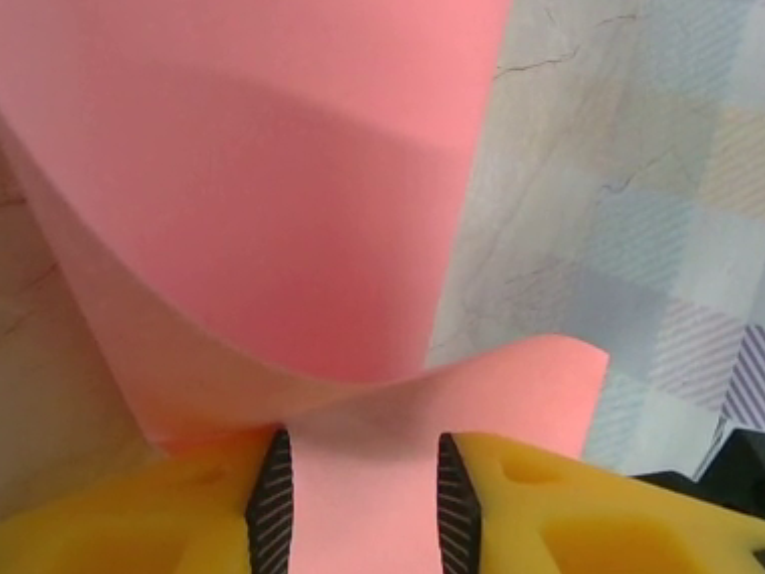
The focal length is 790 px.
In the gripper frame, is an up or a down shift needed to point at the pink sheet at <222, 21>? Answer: Up.
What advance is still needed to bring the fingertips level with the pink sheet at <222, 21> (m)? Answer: About 0.013 meters.
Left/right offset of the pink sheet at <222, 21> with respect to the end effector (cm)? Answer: Left by 1.5 centimeters.
